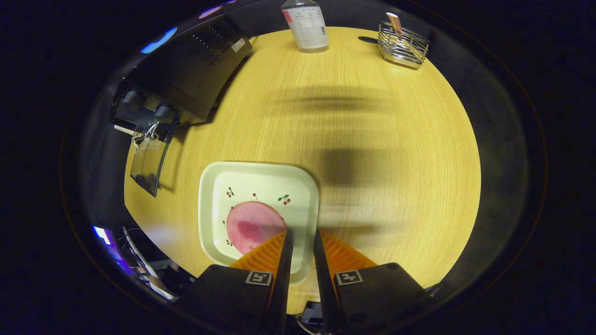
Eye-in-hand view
camera-to-pale square plate located at column 298, row 186 distance: 15.1 centimeters
less depth (the point at column 268, row 256 vs the point at column 220, row 109): the point at column 268, row 256
camera-to-point at column 347, row 139 distance: 14.8 centimeters
nearer to lens (the point at column 298, row 94 / the point at column 183, row 144): the point at column 298, row 94
